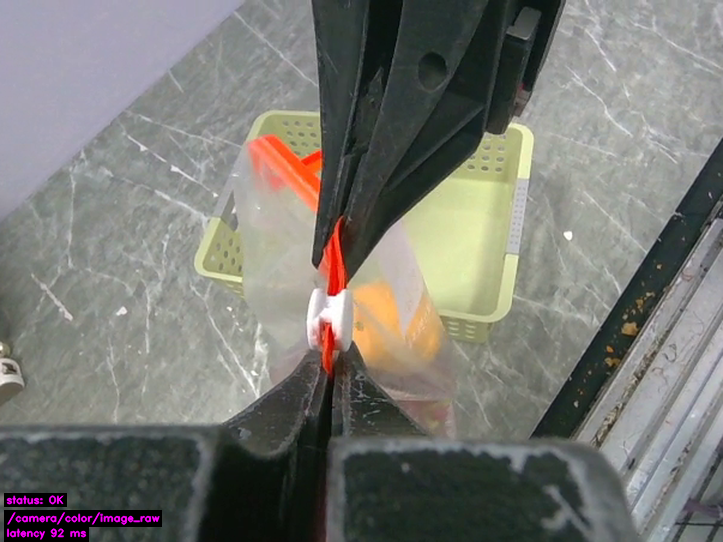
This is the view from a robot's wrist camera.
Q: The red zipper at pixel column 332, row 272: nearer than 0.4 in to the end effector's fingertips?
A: Nope.
